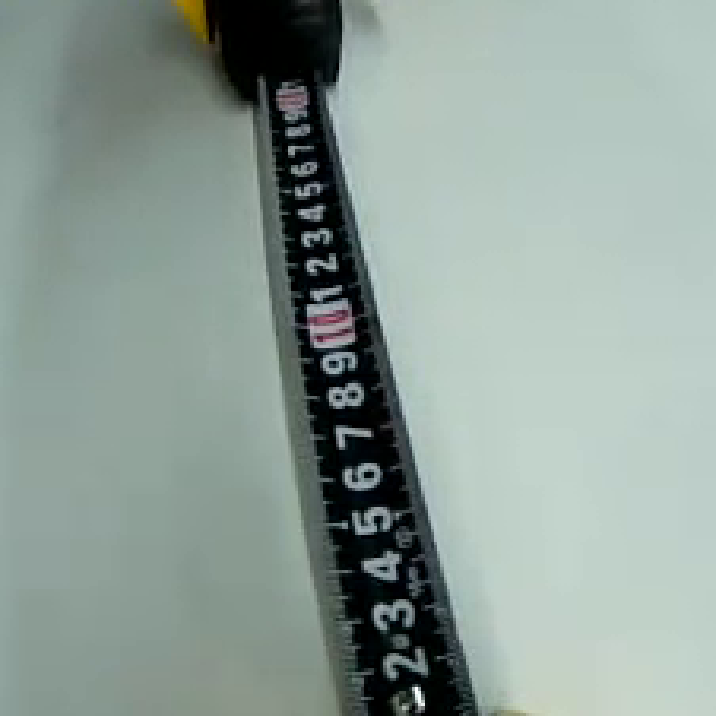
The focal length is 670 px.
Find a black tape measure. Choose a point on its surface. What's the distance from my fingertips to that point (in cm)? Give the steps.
Where the fingertips would meet: pixel (457, 715), depth ≈ 12.5 cm
Black tape measure: pixel (394, 638), depth ≈ 11.8 cm
Ahead = object depth - fingertip depth = 11.8 - 12.5 = -0.7 cm
Right of the fingertips ≈ -1.2 cm
Down from the fingertips ≈ -2.0 cm
Distance = √(ahead² + right² + down²) = √((-0.7)² + (-1.2)² + (-2.0)²) = 2.4 cm
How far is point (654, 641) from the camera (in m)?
0.13
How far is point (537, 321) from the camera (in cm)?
17.3
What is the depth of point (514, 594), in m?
0.14
